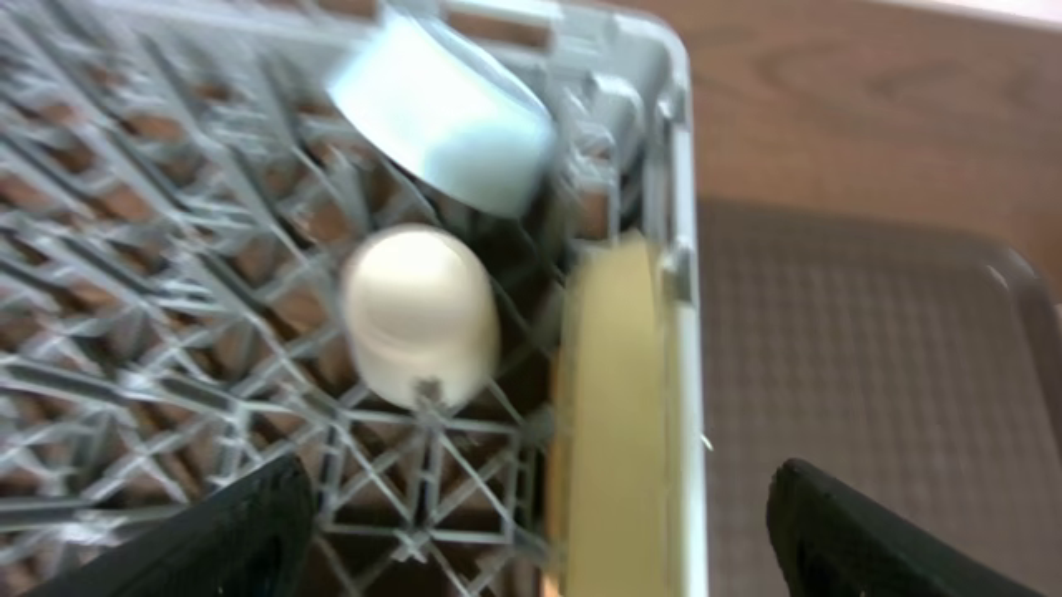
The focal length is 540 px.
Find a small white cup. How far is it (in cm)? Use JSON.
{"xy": [418, 299], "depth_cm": 21.0}
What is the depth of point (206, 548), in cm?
6.9
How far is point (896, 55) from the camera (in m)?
0.46
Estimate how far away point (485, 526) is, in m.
0.28
